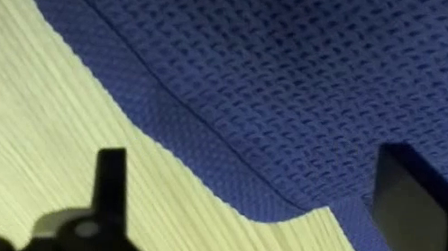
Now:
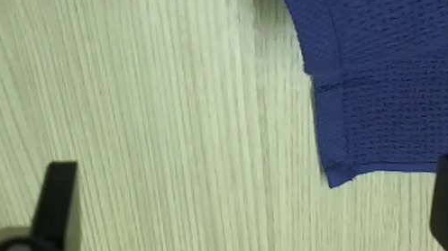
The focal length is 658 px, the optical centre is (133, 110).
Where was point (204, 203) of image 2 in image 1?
out of view
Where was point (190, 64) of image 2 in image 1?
[170, 191]
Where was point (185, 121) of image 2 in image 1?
[187, 243]
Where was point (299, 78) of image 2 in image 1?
hidden
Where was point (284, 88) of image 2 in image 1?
hidden
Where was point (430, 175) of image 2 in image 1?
out of view
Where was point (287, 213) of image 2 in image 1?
out of view
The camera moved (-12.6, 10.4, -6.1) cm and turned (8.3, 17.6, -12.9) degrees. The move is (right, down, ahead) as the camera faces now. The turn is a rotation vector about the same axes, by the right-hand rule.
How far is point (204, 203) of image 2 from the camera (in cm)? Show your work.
In image 1: out of view, so can't triangulate
Depth by eye ≈ 40.5 cm
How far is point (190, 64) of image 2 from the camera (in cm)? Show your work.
In image 1: (170, 191)
Lens distortion: small
Without the rotation = (170, 191) rotated by (-8.3, -17.6, 12.9) degrees = (-68, 278)
Shift in x = -68 − 190 = -258 px
Pixels from centre = -68 − 133 = -201 px
Depth = (focal length × move right − pixels from centre × move ahead) / shift = (658 × (-12.6) − (-201) × (-6.1)) / (-258) = (-8290.8 − 1226.1) / (-258) = -9516.9 / (-258) = 36.9 cm
